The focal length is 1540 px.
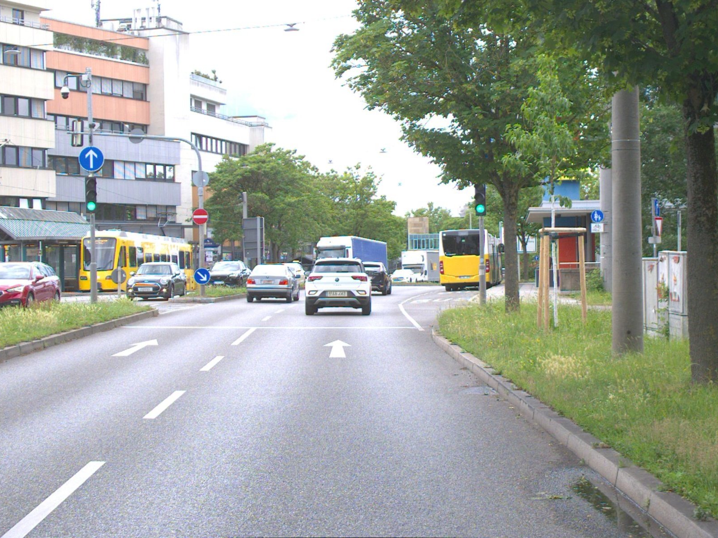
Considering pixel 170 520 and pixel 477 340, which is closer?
pixel 170 520

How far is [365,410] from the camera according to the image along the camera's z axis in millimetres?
14913

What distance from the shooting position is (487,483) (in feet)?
33.7

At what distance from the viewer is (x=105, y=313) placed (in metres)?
32.2

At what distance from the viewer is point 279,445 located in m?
12.1

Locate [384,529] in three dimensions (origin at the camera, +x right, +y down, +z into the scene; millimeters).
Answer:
(141, 1422, 8454)

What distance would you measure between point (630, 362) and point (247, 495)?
29.7 feet

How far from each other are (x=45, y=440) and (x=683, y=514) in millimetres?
5943

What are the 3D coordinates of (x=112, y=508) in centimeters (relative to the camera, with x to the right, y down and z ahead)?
(-148, 143, 925)

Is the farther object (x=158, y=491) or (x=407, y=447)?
(x=407, y=447)

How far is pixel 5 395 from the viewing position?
16.5m

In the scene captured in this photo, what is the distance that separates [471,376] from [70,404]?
5703mm

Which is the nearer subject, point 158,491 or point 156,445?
point 158,491

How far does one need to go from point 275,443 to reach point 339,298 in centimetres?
2829

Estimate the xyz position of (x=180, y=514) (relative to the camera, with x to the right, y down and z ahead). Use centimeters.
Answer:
(-105, 144, 904)

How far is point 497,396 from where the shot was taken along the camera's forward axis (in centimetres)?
1647

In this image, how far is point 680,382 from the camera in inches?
596

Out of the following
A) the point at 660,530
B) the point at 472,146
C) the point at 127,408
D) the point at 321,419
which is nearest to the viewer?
the point at 660,530

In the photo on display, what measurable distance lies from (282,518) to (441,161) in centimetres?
2158

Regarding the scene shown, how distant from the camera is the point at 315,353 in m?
23.7

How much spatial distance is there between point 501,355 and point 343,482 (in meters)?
9.66

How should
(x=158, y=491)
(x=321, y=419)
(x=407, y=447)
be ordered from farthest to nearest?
(x=321, y=419), (x=407, y=447), (x=158, y=491)

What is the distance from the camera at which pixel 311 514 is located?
9042mm
